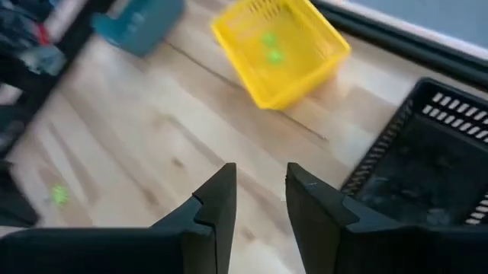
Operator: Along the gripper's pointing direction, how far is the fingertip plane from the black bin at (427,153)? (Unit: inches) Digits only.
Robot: 5.3
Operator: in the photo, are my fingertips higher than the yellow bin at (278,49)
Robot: no
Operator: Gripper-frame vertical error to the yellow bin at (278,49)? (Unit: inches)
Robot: 1.9 up
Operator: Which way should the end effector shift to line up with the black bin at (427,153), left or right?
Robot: right
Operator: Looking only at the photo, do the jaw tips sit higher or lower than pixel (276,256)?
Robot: higher
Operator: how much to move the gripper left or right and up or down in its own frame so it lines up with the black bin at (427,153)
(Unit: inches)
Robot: 7.0 right, then 1.9 down
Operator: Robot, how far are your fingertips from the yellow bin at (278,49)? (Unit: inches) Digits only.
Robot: 11.1
